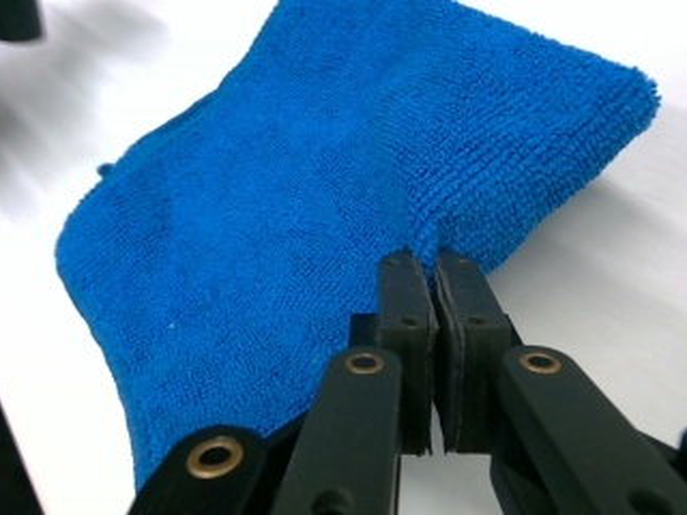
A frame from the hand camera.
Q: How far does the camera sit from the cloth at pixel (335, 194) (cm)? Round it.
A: 15 cm.
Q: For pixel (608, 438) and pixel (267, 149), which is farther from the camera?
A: Pixel (267, 149).
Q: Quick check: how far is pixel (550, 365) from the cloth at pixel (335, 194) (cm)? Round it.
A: 10 cm.
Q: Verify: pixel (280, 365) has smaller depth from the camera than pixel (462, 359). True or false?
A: False.
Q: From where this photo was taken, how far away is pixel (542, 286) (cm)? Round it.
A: 13 cm.
